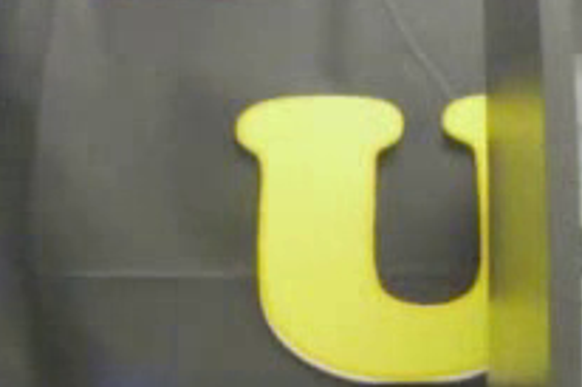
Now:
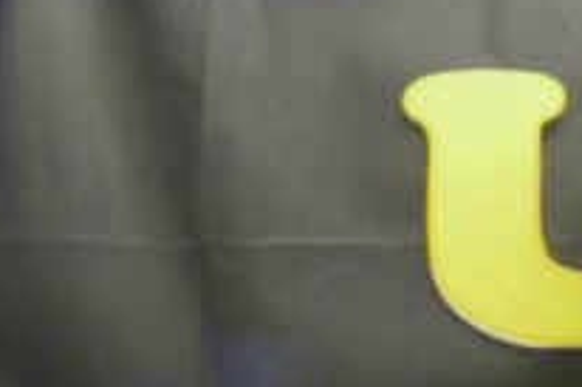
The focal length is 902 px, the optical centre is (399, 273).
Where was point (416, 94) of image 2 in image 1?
[251, 121]
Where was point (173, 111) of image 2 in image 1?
[9, 139]
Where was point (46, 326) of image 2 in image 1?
out of view
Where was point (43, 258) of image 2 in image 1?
out of view
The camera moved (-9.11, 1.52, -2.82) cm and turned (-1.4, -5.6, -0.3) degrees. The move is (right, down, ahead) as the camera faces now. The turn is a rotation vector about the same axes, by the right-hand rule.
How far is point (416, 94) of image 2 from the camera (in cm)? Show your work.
Match in image 1: (251, 121)
Lens distortion: too large to triangulate
Estimated depth ≈ 102.7 cm
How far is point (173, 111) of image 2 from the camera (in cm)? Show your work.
Match in image 1: (9, 139)
Lens distortion: too large to triangulate
Estimated depth ≈ 106.6 cm
